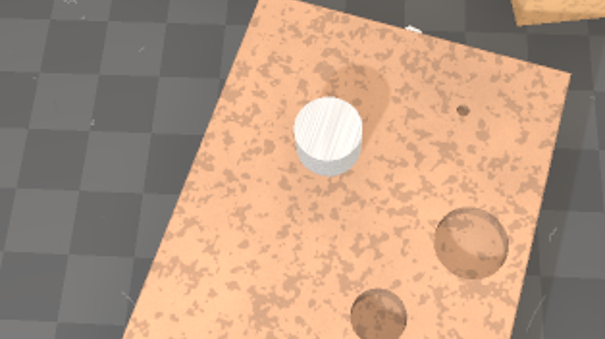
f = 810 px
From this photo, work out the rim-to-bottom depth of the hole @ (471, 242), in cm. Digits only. 0.9
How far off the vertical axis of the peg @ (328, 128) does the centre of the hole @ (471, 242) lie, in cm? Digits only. 5.9
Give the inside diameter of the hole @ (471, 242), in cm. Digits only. 2.5
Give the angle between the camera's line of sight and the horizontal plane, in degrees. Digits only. 71
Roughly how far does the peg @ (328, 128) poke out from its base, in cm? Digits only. 1.6
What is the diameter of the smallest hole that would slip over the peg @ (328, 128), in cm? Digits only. 2.3
